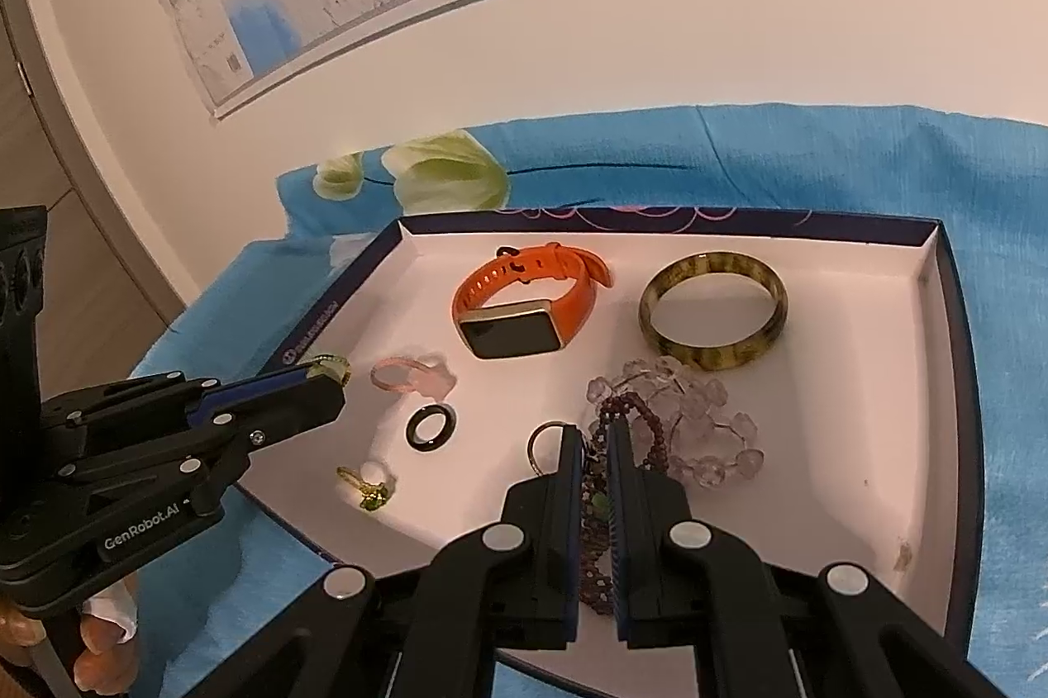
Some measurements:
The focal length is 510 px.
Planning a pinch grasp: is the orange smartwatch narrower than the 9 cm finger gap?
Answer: yes
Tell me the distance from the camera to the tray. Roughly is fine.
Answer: 16 cm
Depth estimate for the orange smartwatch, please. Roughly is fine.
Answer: 21 cm
